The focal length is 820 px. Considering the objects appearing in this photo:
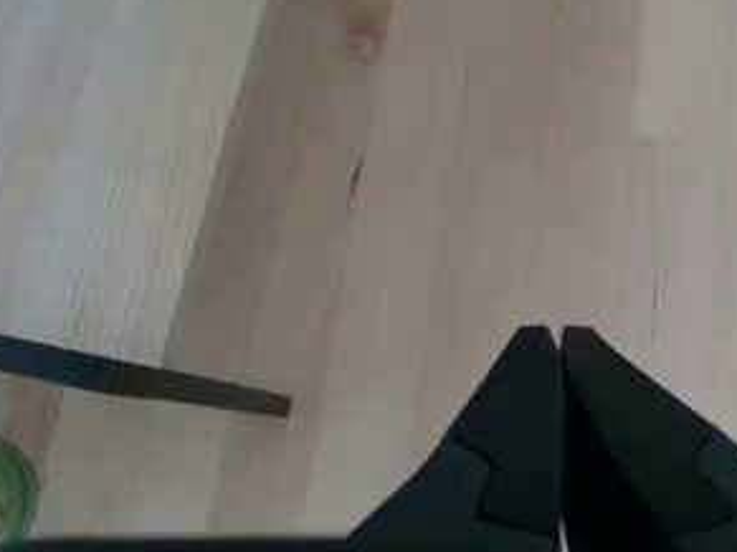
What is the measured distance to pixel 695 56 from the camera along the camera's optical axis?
0.419 m

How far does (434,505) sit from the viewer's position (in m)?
0.061

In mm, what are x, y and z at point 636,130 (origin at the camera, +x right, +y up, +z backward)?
(143, 77, -418)

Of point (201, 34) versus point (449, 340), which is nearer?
point (201, 34)

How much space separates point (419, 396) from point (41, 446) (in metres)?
0.203

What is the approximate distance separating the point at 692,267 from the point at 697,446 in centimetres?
35.6

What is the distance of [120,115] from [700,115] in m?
0.286

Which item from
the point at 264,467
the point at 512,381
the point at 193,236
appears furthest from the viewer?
the point at 264,467

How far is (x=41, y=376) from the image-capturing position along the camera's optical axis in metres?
0.263

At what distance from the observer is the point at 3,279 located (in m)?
0.311

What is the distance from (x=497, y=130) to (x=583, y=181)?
0.055 m

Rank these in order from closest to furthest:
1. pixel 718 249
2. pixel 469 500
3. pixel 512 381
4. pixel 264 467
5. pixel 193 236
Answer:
pixel 469 500 < pixel 512 381 < pixel 193 236 < pixel 718 249 < pixel 264 467

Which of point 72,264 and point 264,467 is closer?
point 72,264

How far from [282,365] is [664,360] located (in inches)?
7.67

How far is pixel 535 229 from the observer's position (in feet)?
1.375

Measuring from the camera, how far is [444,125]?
442 millimetres

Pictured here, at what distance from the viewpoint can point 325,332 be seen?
1.421ft

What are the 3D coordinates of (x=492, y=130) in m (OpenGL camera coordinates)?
(0.068, 0.079, -0.436)

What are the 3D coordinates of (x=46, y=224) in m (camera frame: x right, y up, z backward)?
(-0.116, 0.019, -0.312)

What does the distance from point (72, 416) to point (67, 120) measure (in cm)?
19.5

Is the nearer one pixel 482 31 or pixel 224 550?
pixel 224 550

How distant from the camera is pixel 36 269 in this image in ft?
1.013

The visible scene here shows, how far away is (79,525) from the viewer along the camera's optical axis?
44.1 cm
